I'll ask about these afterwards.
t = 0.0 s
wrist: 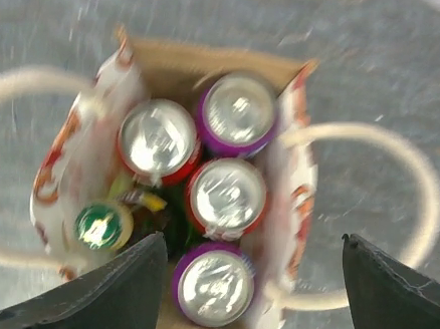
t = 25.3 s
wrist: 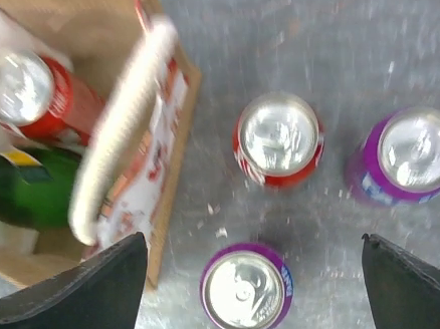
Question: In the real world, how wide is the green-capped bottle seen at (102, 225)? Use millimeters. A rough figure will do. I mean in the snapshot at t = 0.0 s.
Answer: 29

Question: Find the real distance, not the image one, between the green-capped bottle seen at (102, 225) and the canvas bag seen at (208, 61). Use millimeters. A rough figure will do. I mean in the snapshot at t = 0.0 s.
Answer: 138

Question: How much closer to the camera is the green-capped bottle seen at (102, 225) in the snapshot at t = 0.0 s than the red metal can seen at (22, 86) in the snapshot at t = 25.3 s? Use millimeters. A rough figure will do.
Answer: 70

